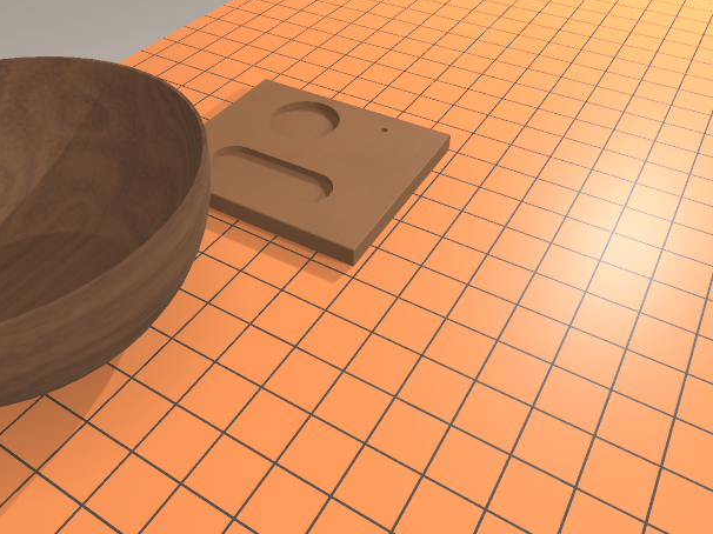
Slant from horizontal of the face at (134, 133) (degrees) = 70
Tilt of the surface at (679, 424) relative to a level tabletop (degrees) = 0
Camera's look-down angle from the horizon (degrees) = 45
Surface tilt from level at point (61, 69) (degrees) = 88
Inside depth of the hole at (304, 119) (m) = 0.005
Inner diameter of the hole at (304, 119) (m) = 0.047
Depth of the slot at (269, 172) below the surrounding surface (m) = 0.005
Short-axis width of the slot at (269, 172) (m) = 0.029
